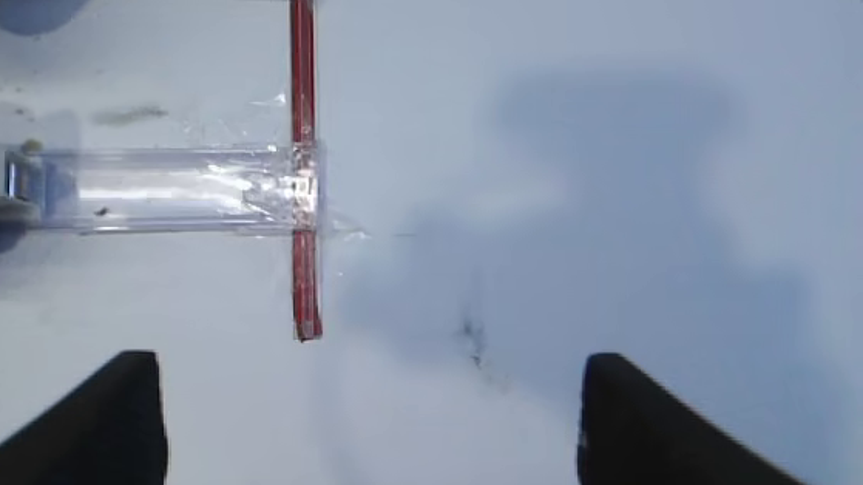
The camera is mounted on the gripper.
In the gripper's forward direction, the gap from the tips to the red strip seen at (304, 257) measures 19.0 centimeters.
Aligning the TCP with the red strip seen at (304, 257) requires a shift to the left.
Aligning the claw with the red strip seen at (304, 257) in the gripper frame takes 2.8 centimeters to the left and 6.5 centimeters down.
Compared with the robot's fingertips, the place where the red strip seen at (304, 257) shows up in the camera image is higher.
